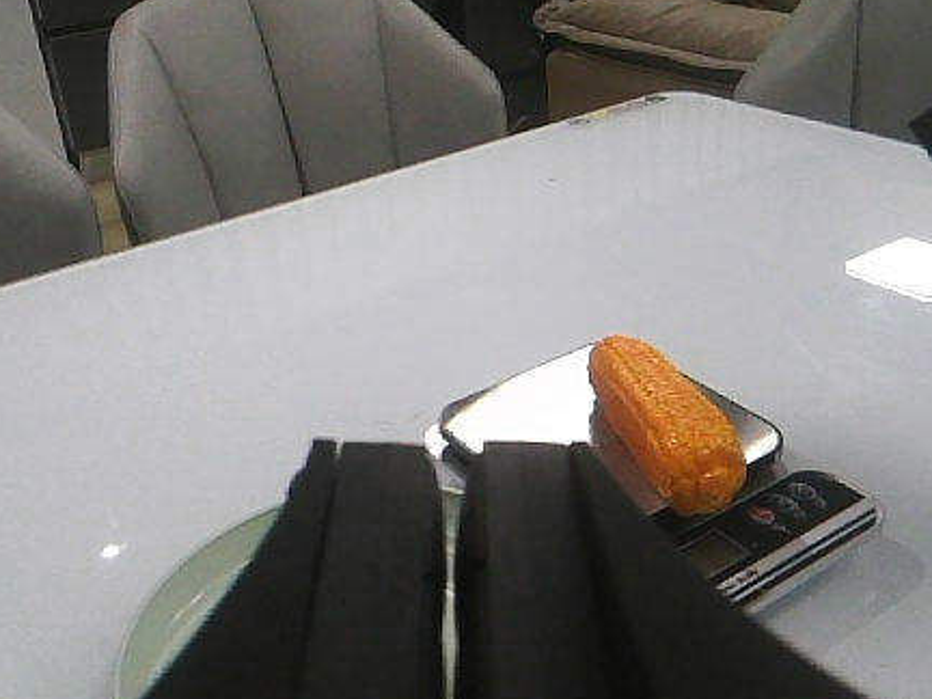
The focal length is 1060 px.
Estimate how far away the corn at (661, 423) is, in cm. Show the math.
Physical size ≈ 4.4 cm
Edges: (630, 451), (700, 390)
Apparent size = sqrt((700 - 630)^2 + (451 - 390)^2) = 93 px
Distance from the camera = focal length * physical size / apparent size = 1060 * 4.4 / 93 = 50.2 cm
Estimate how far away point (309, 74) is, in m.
1.295
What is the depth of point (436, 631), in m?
0.086
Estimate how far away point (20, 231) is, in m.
1.072
